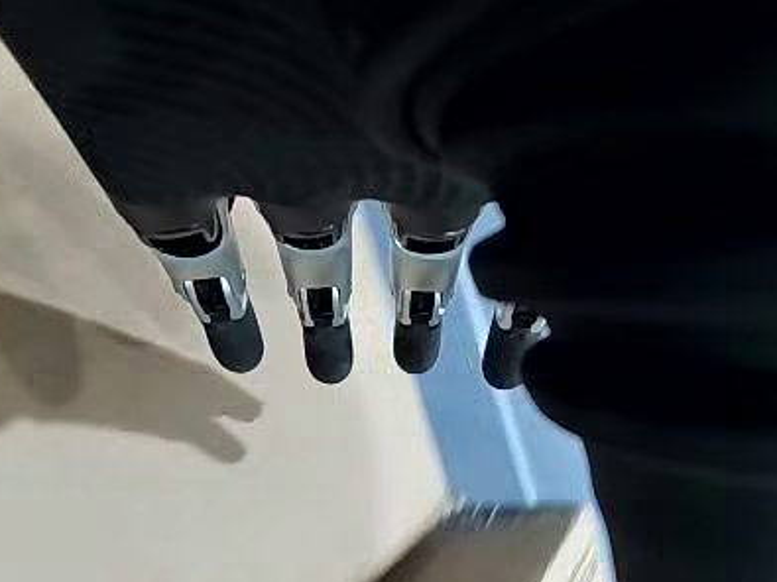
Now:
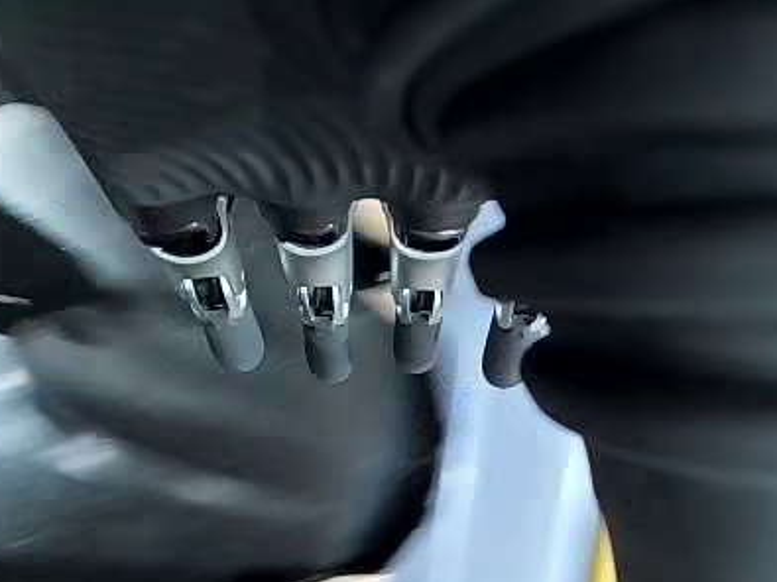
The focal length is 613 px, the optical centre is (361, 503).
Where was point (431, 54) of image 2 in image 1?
on the gripper
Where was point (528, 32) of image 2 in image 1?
on the gripper
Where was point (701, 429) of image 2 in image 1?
on the gripper
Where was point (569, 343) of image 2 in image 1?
on the gripper
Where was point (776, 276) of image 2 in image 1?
on the gripper
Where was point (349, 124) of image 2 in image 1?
on the gripper
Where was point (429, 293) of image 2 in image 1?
on the gripper
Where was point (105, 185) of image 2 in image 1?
on the gripper
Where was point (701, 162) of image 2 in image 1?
on the gripper
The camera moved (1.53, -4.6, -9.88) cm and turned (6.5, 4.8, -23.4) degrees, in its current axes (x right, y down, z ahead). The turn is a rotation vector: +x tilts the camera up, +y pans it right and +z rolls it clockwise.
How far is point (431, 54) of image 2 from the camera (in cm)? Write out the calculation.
Match in image 1: it moves with the camera, so can't triangulate
Depth: about 5.2 cm
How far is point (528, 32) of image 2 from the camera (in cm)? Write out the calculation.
Match in image 1: it moves with the camera, so can't triangulate
Depth: about 4.8 cm
